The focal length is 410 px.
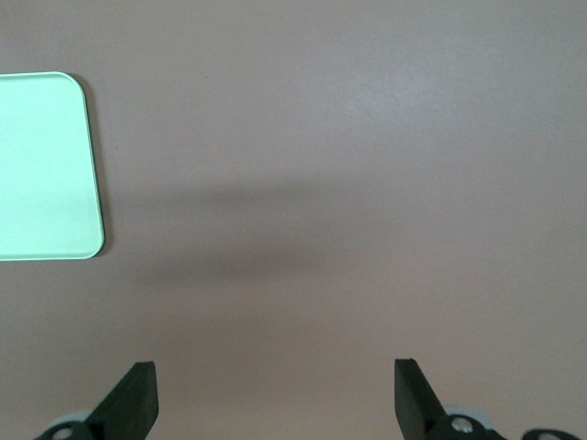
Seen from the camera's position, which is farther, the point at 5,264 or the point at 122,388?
the point at 5,264

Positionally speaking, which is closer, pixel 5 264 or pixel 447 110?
pixel 447 110

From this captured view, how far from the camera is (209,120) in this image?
557 mm

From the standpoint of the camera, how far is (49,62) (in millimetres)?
559

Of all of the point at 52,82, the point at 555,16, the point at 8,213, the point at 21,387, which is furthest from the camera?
the point at 21,387

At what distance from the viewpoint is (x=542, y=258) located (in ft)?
1.82

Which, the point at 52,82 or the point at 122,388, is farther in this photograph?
the point at 52,82

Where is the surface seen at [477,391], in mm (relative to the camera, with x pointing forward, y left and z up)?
(609, -282, -263)

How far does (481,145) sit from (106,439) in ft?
1.77

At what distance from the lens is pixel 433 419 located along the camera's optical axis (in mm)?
112

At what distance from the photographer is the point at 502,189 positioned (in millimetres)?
540

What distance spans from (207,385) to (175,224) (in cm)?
26.6

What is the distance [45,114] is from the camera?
0.57 m

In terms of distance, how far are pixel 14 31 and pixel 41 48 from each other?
4.1 cm

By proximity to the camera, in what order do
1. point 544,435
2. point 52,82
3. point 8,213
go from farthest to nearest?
point 8,213
point 52,82
point 544,435

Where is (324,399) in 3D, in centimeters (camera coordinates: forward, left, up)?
(63.5, -5.0, -28.4)

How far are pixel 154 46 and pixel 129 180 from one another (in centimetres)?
18.7

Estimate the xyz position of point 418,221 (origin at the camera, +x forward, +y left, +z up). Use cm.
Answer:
(56.1, -17.4, -0.1)

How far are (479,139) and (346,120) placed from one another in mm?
178

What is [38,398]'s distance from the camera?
68.4cm

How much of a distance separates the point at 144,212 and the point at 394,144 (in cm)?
36.8

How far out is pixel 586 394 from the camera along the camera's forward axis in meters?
0.59

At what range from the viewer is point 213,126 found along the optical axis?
1.832ft
